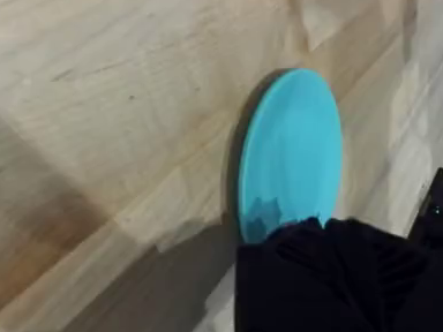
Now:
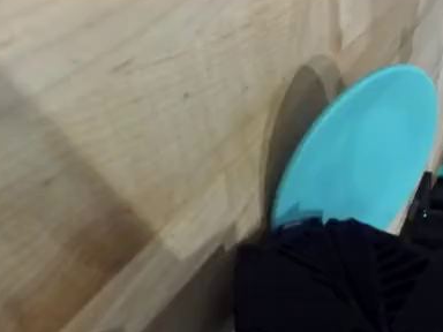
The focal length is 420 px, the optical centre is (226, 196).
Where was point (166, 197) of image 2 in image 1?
[118, 186]
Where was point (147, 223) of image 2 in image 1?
[99, 207]
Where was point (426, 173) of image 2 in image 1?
[440, 169]
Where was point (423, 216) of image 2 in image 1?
[436, 212]
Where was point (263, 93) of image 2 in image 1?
[218, 94]
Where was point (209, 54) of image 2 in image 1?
[153, 61]
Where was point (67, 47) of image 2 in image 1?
[9, 62]
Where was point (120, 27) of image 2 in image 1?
[59, 43]
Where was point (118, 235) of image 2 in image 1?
[70, 217]
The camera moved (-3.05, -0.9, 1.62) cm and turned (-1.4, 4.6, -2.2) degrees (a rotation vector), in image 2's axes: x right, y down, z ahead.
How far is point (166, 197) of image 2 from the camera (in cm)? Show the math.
Match in image 1: (118, 186)
Lens distortion: small
Corrected for the turn = (118, 186) rotated by (1.4, -4.6, 2.2) degrees = (82, 170)
Parallax in x = 82 - 166 = -84 px
Pixels from centre = 82 - 226 = -144 px
Depth = (focal length * move right - pixels from centre * move ahead) / parallax = (420 * (-3.05) - (-144) * 1.62) / (-84) = (-1281 - (-233.28)) / (-84) = -1047.72 / (-84) = 12.5 cm
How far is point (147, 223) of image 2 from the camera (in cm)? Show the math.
Match in image 1: (99, 207)
Lens distortion: small
Corrected for the turn = (99, 207) rotated by (1.4, -4.6, 2.2) degrees = (61, 191)
Parallax in x = 61 - 147 = -86 px
Pixels from centre = 61 - 226 = -165 px
Depth = (focal length * move right - pixels from centre * move ahead) / parallax = (420 * (-3.05) - (-165) * 1.62) / (-86) = (-1281 - (-267.3)) / (-86) = -1013.7 / (-86) = 11.8 cm
